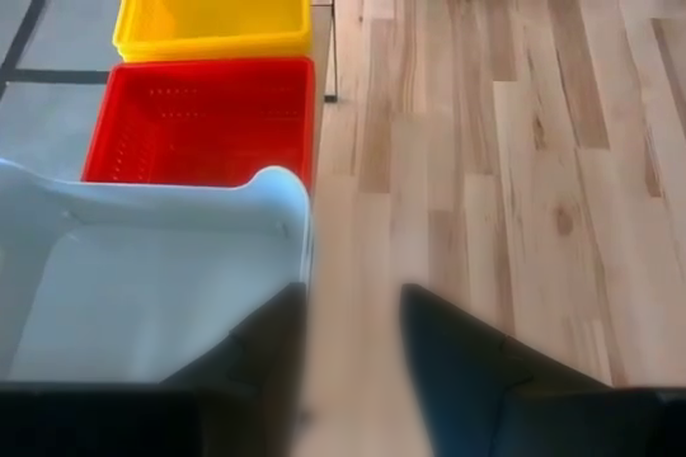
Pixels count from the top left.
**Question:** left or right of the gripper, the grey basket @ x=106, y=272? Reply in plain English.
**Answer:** Left!

